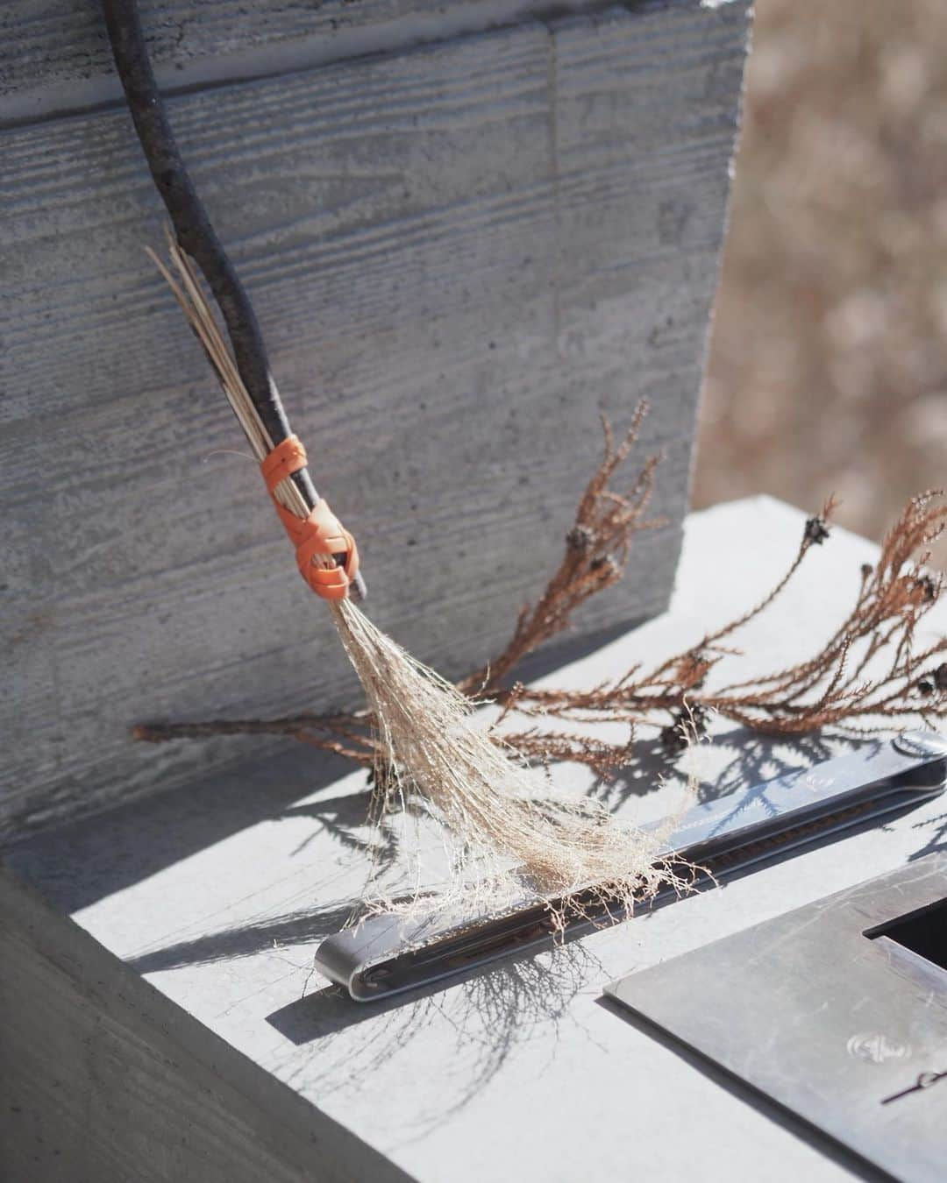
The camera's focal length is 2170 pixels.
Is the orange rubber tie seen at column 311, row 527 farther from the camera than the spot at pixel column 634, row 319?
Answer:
nope
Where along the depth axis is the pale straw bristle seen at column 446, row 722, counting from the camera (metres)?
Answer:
0.551 metres
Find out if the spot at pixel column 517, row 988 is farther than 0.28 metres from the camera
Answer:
yep
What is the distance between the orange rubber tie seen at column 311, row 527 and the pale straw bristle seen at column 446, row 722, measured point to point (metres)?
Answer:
0.060 metres
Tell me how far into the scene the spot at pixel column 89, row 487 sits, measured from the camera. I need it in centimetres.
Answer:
57.0 centimetres
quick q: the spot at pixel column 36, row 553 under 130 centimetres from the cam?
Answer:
yep
